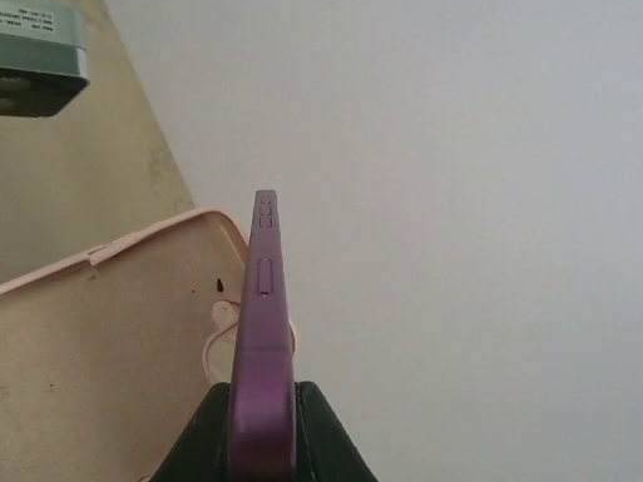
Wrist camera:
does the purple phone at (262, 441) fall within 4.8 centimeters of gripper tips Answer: yes
